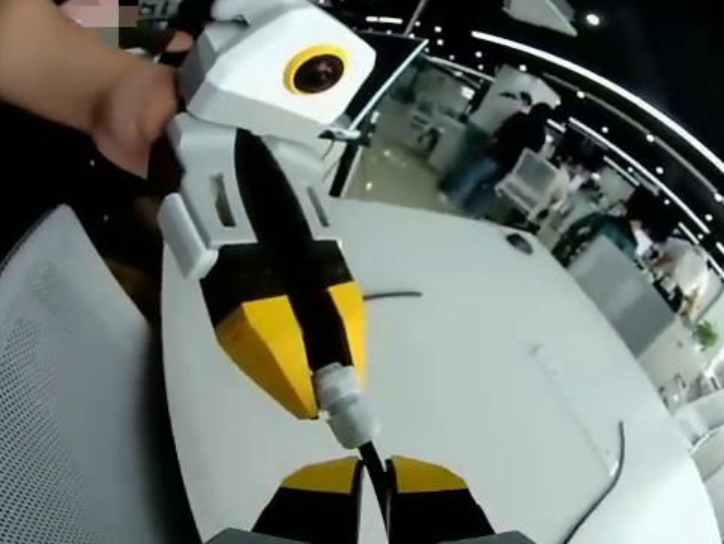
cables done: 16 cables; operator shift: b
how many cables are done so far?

16 cables

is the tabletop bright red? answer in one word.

no

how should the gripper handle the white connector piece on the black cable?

grip it gently, without yanking the cable

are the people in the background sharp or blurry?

they're blurry, with little fine detail visible.

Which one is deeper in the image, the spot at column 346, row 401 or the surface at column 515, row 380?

the surface at column 515, row 380

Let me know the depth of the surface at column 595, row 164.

~267.0 centimeters

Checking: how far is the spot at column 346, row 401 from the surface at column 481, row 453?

~30.8 centimeters

